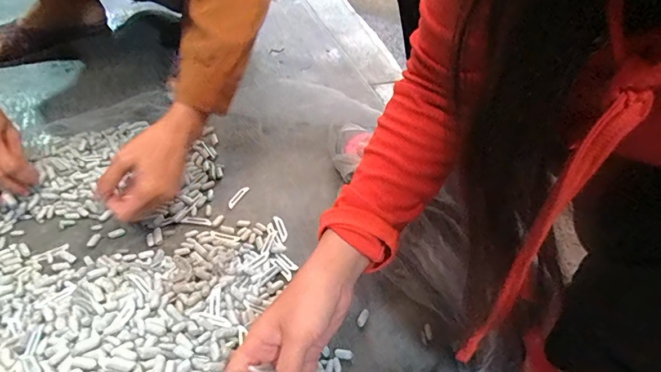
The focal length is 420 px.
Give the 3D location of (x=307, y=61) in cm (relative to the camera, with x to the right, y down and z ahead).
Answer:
(-4.7, -24.7, 82.9)

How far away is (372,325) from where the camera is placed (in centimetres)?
47.4

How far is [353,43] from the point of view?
0.878 metres

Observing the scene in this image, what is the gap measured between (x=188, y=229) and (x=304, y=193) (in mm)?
164

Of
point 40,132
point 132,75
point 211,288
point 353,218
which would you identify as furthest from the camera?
point 132,75

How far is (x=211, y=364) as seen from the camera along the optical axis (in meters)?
0.365

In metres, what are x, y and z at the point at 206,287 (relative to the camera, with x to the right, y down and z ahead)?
(-0.131, 0.107, 0.439)

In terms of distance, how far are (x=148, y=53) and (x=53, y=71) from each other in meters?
0.168

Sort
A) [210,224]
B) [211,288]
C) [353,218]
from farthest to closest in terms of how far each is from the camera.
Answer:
1. [210,224]
2. [211,288]
3. [353,218]

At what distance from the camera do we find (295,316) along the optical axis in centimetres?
31.9

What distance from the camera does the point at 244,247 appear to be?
525 millimetres

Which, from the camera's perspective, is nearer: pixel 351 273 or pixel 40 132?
pixel 351 273

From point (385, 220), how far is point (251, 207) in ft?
0.859

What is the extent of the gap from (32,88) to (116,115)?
0.632 feet

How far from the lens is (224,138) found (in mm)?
648

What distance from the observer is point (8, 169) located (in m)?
0.503

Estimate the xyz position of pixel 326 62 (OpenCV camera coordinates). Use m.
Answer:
(-0.008, -0.246, 0.832)

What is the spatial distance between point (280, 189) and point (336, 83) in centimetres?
28.5

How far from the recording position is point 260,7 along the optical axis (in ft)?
1.612

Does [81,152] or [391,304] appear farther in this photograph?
[81,152]

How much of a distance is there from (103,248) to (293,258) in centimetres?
23.3

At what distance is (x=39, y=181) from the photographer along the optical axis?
21.35 inches

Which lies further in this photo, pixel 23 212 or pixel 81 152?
pixel 81 152
